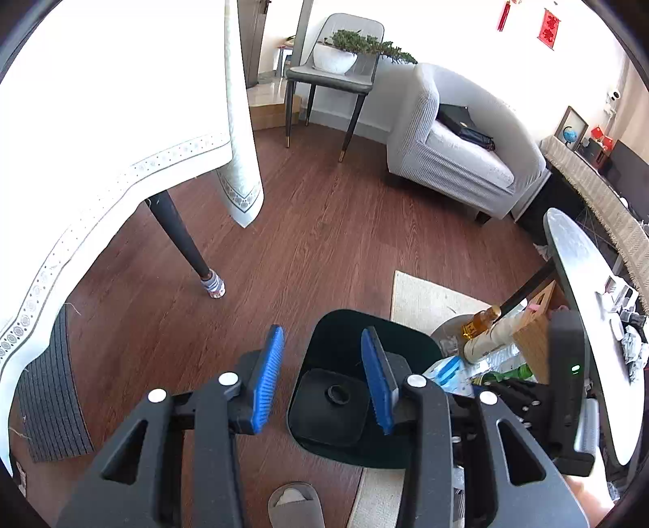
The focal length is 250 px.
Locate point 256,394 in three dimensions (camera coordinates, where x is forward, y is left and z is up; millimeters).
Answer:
(72, 22, -41)

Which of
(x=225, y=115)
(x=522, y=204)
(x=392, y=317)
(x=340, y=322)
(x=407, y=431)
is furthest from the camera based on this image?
(x=522, y=204)

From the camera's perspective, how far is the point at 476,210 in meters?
1.248

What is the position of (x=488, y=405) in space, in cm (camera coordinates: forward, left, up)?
(5.7, -5.3, -4.3)

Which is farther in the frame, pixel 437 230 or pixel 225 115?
pixel 437 230

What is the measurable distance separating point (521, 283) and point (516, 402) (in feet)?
3.807

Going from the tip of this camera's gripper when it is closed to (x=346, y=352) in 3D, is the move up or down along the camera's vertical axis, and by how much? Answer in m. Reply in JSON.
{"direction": "down", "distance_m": 0.137}

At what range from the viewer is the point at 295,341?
2.029 feet

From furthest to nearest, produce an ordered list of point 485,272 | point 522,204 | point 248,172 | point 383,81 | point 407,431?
point 522,204
point 383,81
point 485,272
point 248,172
point 407,431

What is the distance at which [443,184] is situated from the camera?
983mm

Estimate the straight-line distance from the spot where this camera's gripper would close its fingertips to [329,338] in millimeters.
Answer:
333

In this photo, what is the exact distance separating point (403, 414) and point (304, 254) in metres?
0.742

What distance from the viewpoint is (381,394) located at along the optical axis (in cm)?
7.8

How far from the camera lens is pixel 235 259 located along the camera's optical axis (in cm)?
73.3

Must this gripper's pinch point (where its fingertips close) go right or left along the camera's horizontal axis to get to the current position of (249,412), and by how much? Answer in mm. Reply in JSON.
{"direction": "left", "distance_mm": 22}

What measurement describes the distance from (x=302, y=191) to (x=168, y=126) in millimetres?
828

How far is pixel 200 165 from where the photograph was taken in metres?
0.254

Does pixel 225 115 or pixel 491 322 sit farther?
pixel 491 322

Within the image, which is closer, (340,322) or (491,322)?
(340,322)

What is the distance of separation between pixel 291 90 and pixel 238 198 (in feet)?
3.172

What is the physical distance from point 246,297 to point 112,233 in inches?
19.50

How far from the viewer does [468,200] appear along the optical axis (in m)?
1.003

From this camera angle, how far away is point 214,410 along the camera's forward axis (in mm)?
60

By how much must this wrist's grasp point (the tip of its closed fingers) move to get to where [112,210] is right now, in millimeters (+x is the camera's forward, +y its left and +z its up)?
(46, 207, 92)

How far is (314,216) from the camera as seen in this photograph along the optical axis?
2.998 ft

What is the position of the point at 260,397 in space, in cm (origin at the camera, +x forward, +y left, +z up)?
(7.4, 2.1, -4.3)

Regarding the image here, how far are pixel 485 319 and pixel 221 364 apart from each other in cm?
64.5
